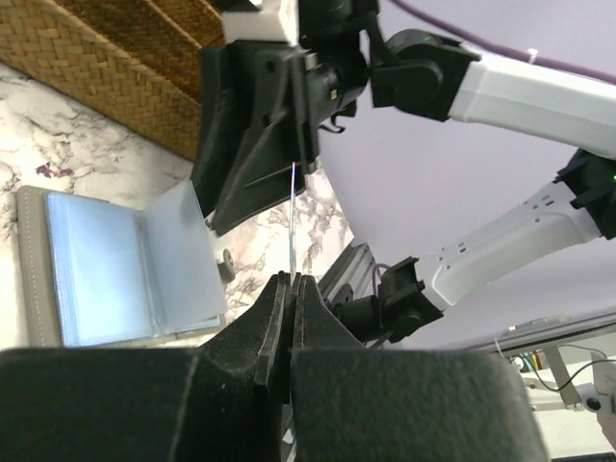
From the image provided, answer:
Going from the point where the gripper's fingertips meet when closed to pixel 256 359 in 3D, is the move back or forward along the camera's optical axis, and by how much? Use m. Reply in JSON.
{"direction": "back", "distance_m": 0.081}

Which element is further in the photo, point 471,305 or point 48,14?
point 471,305

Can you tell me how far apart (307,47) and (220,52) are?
0.085 m

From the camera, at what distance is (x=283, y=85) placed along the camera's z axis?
0.232m

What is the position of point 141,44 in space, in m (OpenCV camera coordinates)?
(-0.155, -0.173, 0.339)

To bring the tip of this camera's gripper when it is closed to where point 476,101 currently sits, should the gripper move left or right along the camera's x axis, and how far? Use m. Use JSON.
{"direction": "right", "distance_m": 0.148}

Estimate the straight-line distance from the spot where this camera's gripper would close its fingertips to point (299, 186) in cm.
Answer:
14.6

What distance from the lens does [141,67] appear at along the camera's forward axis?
26.7 centimetres

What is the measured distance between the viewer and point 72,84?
0.260 metres

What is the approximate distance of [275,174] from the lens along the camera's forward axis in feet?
0.885

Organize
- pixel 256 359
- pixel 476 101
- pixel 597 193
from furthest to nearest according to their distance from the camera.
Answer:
pixel 597 193 > pixel 476 101 > pixel 256 359

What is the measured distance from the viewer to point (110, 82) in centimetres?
26.8

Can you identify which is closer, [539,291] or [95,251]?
[95,251]

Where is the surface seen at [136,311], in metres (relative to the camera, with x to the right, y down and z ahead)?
(-0.117, 0.051, 0.251)

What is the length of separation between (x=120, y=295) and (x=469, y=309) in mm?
729

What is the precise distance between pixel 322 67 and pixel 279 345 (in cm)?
26.1

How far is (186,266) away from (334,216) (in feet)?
1.631

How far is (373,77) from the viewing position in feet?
0.989

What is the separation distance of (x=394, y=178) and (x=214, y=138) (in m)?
0.566

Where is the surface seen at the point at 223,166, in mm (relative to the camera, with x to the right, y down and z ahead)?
(-65, -52, 281)

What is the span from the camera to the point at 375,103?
31.5 centimetres

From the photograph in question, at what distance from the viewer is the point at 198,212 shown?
0.848ft

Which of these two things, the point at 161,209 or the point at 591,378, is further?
the point at 591,378

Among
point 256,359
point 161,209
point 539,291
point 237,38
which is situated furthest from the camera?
point 539,291

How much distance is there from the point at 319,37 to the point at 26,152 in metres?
0.224

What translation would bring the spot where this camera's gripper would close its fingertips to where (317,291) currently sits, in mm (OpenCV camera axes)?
(9, -1, -28)

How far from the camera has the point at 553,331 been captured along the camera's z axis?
2.406ft
